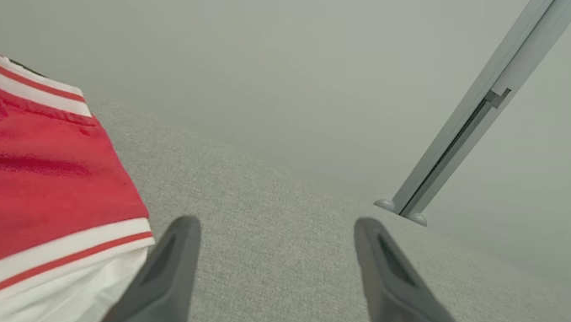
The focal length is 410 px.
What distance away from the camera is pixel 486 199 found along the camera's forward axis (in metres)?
0.745

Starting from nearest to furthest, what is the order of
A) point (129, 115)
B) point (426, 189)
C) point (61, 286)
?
1. point (61, 286)
2. point (129, 115)
3. point (426, 189)

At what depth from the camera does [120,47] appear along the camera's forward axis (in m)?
0.703

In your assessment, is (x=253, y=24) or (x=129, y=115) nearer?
(x=129, y=115)

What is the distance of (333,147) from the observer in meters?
0.736

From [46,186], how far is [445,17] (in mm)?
599

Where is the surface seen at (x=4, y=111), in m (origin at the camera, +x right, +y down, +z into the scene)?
(-0.144, -0.025, 0.213)

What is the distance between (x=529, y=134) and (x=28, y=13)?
854 millimetres

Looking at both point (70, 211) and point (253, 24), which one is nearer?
point (70, 211)

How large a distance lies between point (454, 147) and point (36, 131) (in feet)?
2.169

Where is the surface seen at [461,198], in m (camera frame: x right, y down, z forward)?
(0.325, 0.070, 0.752)

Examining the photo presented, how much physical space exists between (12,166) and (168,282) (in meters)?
0.157

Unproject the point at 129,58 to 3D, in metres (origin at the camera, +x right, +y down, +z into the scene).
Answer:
(-0.261, -0.169, 0.708)

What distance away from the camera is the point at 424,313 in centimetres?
7.2

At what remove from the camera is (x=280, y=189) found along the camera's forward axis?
0.391 m

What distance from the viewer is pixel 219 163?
1.272 feet

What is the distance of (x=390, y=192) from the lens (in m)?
0.763

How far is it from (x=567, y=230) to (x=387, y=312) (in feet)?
2.776

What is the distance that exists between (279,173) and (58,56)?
52.0cm

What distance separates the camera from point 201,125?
0.742 m

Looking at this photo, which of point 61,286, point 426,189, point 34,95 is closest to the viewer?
point 61,286

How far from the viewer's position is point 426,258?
0.387 meters

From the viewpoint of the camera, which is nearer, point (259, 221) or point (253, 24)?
point (259, 221)
